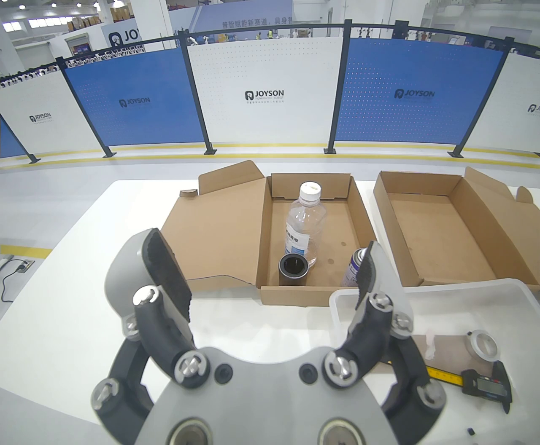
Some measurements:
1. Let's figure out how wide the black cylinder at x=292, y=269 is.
about 5.0 centimeters
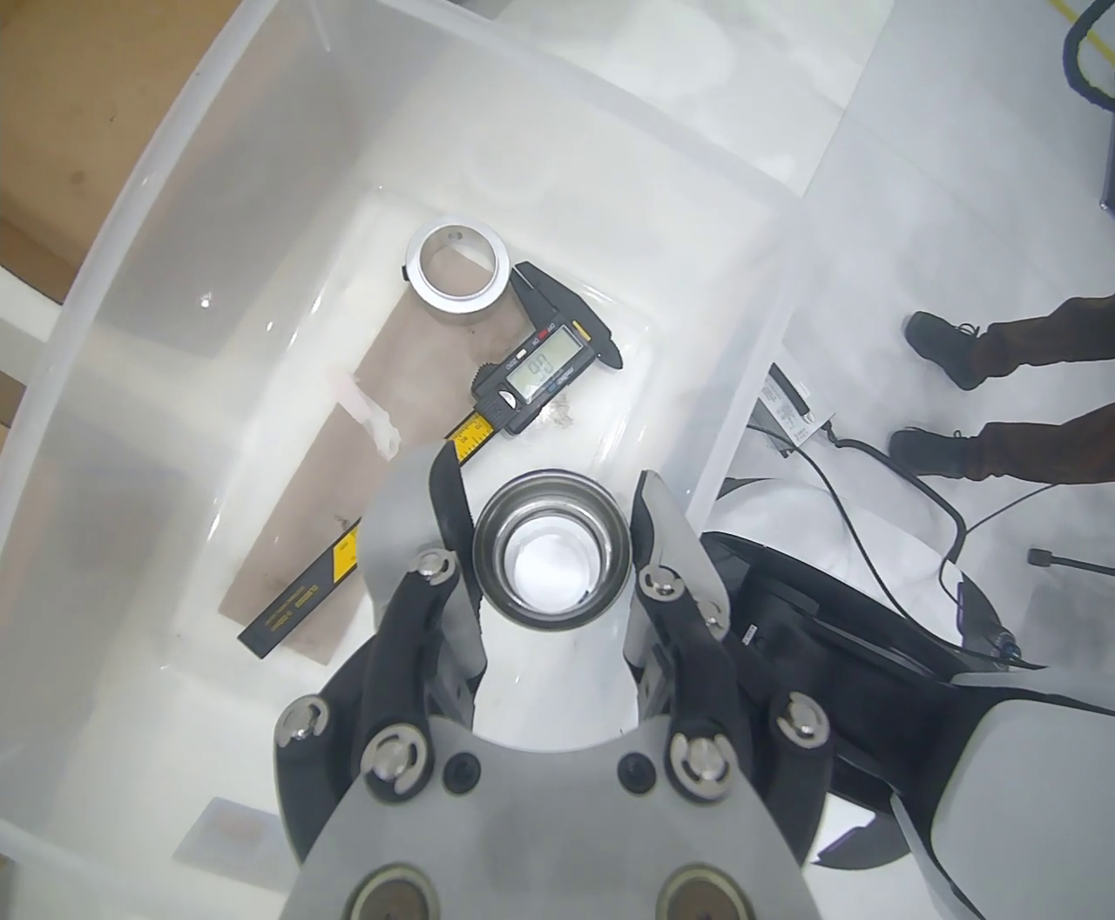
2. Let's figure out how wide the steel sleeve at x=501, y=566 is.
about 4.3 centimeters
